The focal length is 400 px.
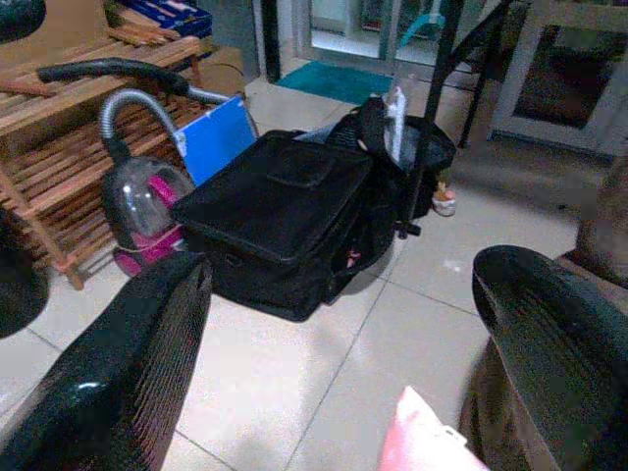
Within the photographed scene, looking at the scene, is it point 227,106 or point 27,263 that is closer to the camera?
point 27,263

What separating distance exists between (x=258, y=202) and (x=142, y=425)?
3.034 ft

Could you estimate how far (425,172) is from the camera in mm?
1134

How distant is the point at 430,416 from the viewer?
522 millimetres

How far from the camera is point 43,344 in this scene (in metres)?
0.965

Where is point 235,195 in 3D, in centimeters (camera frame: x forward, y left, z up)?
(99.7, 19.9, 9.1)

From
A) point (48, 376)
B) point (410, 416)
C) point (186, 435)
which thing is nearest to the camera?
point (48, 376)

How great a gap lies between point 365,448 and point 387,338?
0.830ft

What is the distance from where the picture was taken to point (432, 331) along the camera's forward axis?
95.8 centimetres

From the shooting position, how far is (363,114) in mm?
1105

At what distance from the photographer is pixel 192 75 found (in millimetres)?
1143

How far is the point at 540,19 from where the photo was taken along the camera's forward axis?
1.250 meters

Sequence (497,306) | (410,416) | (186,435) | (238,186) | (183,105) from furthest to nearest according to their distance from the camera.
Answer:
(183,105) > (238,186) > (186,435) > (410,416) > (497,306)

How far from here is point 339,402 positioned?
84.8cm

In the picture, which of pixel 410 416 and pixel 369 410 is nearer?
pixel 410 416

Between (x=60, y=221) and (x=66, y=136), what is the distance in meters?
0.245

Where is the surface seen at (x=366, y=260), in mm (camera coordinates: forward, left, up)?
(1012, -134, -74)

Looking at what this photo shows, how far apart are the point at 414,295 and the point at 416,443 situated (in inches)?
22.34

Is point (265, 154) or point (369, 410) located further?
point (265, 154)

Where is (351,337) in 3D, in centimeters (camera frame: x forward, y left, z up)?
(95.5, -9.1, -25.4)

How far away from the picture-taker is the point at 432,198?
1.229 m

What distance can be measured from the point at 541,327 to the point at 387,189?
1.097 meters
